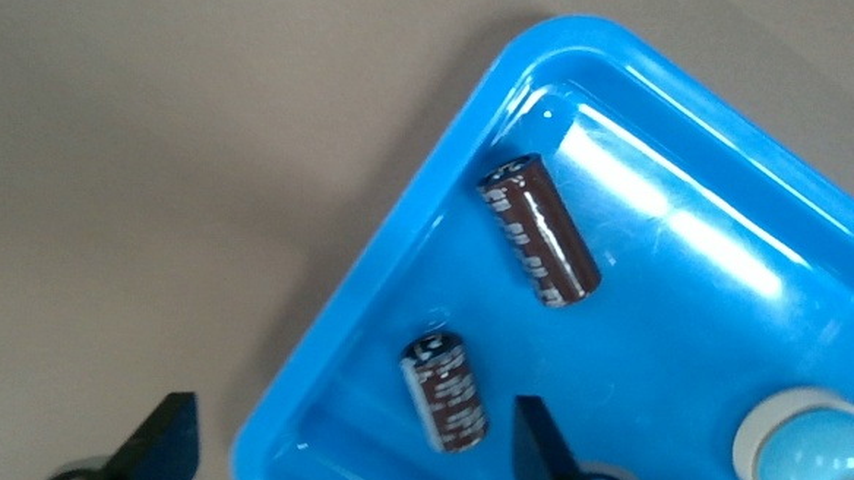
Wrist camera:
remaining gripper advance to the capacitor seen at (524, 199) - 6.7 cm
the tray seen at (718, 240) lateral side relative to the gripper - right
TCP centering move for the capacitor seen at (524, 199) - right: 6.3 cm and up: 6.2 cm
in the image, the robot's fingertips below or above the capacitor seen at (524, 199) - below
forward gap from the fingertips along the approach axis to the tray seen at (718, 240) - 9.6 cm
